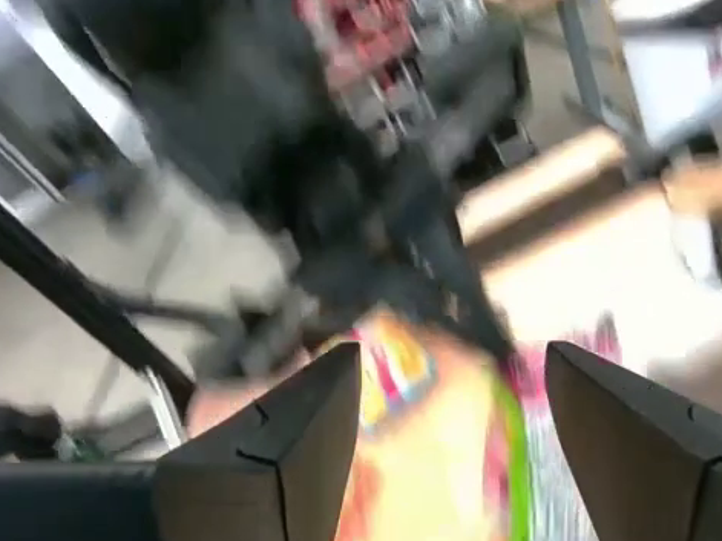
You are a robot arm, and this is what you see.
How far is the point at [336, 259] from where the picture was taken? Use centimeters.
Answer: 19.2 centimeters.
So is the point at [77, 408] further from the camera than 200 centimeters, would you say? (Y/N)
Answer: Y.
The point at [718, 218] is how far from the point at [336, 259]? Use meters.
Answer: 0.403 meters.
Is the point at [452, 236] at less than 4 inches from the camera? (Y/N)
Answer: N.
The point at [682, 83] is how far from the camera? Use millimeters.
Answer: 1819 millimeters.
